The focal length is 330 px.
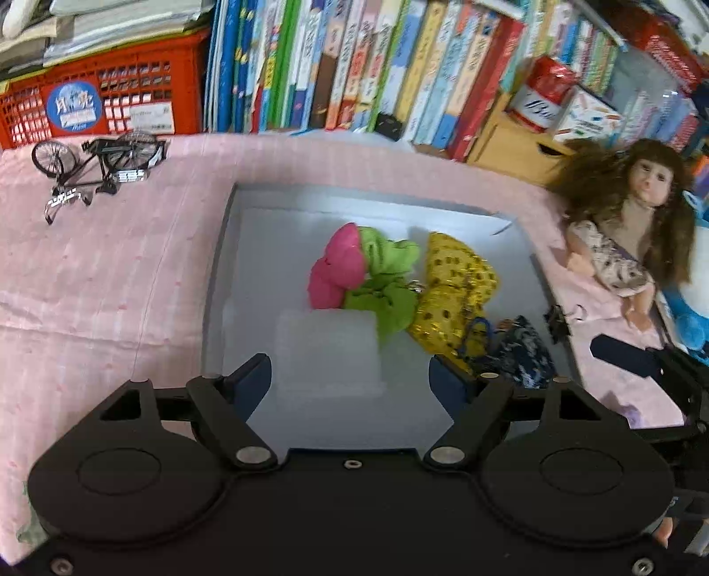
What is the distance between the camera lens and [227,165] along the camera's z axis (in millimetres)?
328

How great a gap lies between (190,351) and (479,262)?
23.9 cm

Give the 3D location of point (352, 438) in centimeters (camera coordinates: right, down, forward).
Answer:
(0.0, 10.5, 20.1)

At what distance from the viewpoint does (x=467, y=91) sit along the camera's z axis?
1.247 feet

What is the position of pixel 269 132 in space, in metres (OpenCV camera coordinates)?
(-0.107, -0.190, 0.389)

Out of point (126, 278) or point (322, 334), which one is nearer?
point (322, 334)

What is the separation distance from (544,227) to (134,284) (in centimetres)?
48.0

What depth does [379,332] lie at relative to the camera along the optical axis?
0.221 metres

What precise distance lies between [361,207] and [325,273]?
0.109 m

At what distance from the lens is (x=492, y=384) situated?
9.2 centimetres

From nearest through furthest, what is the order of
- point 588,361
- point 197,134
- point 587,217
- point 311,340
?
1. point 311,340
2. point 588,361
3. point 197,134
4. point 587,217

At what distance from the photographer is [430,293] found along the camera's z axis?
0.774 ft

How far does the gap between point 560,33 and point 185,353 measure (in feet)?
1.949

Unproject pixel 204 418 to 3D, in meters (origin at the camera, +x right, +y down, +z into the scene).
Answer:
(-0.036, 0.034, 0.070)

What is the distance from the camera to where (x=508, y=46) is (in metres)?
0.296

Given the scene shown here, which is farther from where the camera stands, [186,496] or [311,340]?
[311,340]

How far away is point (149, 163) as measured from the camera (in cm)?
29.3

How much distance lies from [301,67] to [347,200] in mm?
195

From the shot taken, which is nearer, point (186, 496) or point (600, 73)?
point (186, 496)

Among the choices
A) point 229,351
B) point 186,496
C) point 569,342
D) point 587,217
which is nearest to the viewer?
point 186,496

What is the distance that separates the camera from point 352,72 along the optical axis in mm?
355

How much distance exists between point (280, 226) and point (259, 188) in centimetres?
3.9

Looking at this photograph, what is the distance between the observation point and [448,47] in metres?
0.331
